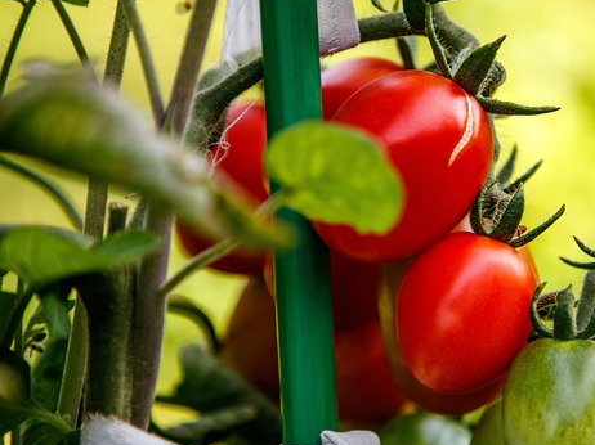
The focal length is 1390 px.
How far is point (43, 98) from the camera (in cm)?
27.1
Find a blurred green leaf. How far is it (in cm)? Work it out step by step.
Pixel: (335, 176)
Opposite edges: (271, 142), (399, 211)
Span in pixels = sqrt((399 - 271)**2 + (211 - 142)**2) = 145 px
True span ~ 3.2 cm
Depth = focal length * true span / span in pixels = 1390 * 3.2 / 145 = 30.7 cm
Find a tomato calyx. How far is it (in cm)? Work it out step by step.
Pixel: (506, 207)
Opposite edges: (509, 245), (513, 149)
Span in pixels = sqrt((513 - 509)**2 + (245 - 149)**2) = 96 px
True span ~ 2.8 cm
Depth = focal length * true span / span in pixels = 1390 * 2.8 / 96 = 40.5 cm
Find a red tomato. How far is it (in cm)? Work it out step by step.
Pixel: (420, 160)
Opposite edges: (396, 260), (438, 75)
Span in pixels = sqrt((438 - 396)**2 + (260 - 75)**2) = 190 px
True span ~ 5.2 cm
Depth = focal length * true span / span in pixels = 1390 * 5.2 / 190 = 38.0 cm
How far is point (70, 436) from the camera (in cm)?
36.6
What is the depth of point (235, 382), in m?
0.52
